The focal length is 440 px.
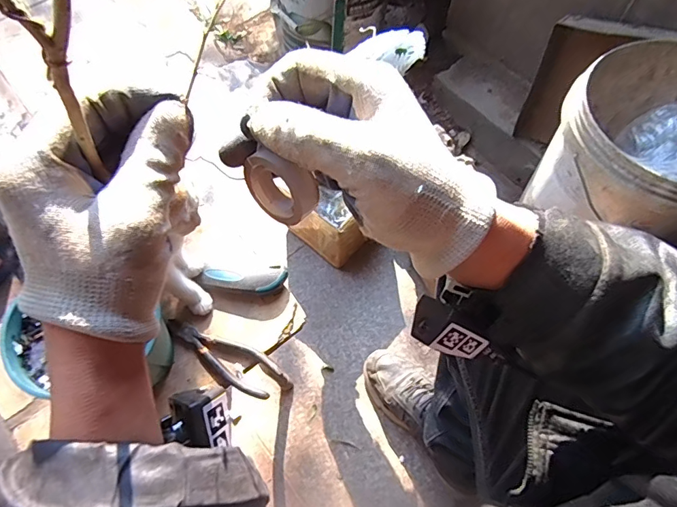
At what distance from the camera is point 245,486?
0.211m

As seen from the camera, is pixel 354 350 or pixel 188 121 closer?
pixel 188 121

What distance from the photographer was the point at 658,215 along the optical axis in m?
0.668

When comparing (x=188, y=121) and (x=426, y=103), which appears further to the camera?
(x=426, y=103)

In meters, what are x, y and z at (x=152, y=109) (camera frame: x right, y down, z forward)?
(-0.088, -0.068, 0.204)

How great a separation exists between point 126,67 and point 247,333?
3.538ft

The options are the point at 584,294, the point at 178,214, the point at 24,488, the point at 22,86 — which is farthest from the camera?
the point at 22,86

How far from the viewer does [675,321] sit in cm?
27.7

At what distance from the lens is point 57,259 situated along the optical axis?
0.183m

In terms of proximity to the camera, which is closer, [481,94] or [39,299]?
[39,299]

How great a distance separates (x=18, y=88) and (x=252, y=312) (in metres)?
1.133

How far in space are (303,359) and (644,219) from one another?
0.588 meters

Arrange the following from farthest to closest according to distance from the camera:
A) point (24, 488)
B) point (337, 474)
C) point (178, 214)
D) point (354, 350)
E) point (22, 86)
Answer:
1. point (22, 86)
2. point (354, 350)
3. point (337, 474)
4. point (178, 214)
5. point (24, 488)

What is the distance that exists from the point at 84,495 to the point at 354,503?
0.646 m

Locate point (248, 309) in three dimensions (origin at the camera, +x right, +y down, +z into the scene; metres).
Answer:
(-0.115, 0.071, 0.554)

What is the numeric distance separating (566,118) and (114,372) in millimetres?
757

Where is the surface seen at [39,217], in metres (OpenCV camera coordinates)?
(-0.127, -0.015, 0.179)

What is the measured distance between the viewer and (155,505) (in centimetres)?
18.3

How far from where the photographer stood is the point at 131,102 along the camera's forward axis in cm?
20.2

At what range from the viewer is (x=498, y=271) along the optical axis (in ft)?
0.870

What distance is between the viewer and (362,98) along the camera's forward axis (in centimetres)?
22.5

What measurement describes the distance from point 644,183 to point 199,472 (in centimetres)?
69.0

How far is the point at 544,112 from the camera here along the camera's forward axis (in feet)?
3.547
